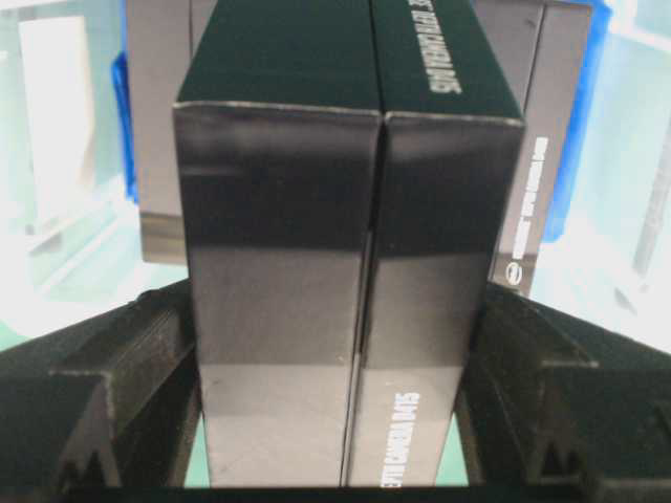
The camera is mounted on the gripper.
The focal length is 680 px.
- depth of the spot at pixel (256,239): 11 cm
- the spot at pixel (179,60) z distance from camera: 32 cm
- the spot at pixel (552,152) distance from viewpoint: 32 cm
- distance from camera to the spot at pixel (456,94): 11 cm
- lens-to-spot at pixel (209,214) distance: 11 cm
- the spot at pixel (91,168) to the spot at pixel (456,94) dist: 32 cm
